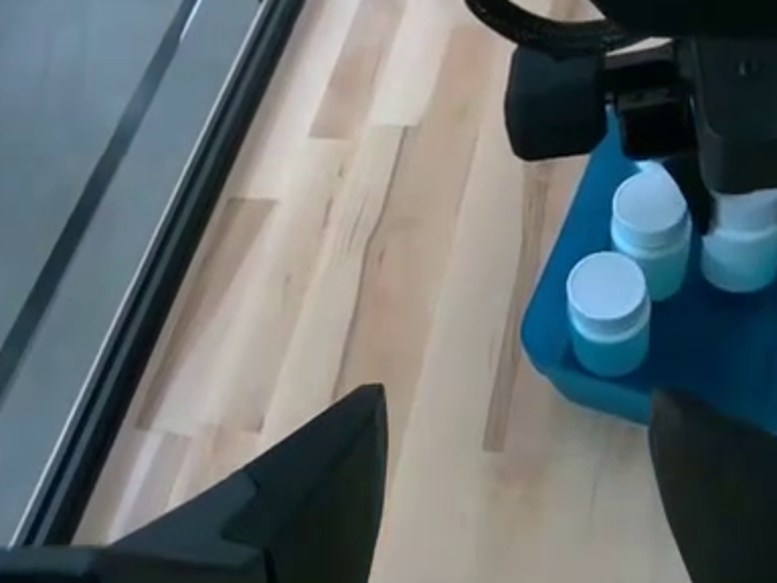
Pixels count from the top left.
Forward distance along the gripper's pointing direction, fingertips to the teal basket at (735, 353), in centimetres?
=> 22.1 cm.
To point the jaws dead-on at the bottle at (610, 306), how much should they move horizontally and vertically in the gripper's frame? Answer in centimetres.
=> Right by 5.6 cm, down by 4.7 cm.
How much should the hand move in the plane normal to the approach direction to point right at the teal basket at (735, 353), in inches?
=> Right by 5.3 in, down by 3.4 in.
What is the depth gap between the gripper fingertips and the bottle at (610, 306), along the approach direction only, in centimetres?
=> 18.1 cm.
